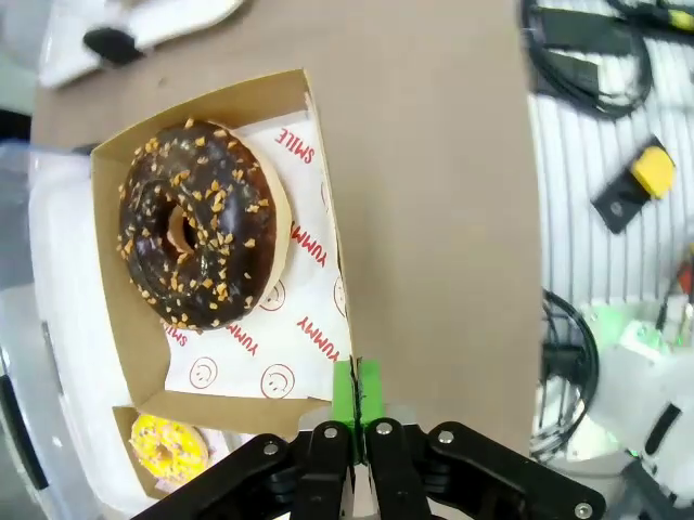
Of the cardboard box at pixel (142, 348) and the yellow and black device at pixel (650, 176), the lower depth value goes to the cardboard box.
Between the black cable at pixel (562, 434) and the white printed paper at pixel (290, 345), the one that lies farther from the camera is the black cable.
